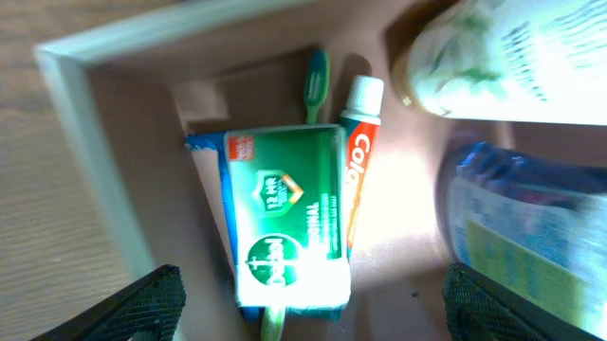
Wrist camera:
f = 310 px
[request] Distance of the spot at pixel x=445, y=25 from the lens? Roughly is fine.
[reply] 12 centimeters
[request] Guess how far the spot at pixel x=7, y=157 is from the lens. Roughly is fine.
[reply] 17 centimeters
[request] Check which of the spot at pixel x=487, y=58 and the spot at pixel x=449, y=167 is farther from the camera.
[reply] The spot at pixel x=449, y=167
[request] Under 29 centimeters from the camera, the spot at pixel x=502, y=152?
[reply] Yes
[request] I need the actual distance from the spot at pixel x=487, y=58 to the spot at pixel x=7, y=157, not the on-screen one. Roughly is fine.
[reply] 24 centimeters
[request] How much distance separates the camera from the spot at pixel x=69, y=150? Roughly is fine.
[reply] 17 centimeters
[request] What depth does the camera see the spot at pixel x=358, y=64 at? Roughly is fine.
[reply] 17 centimeters
